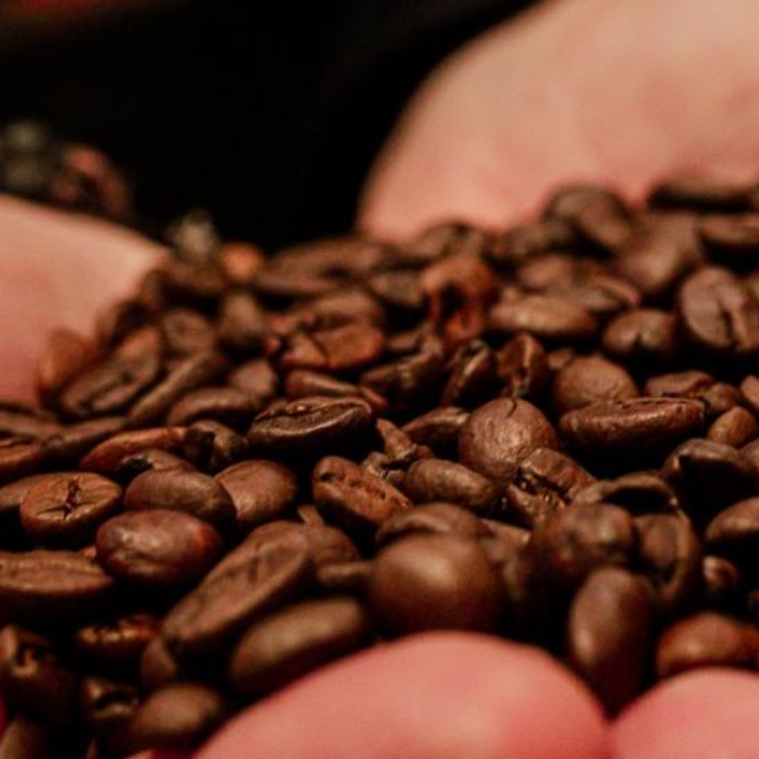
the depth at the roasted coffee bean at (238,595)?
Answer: Roughly 11.4 cm from the viewpoint.
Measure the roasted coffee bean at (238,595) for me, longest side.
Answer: I make the roasted coffee bean at (238,595) about 1.2 cm.
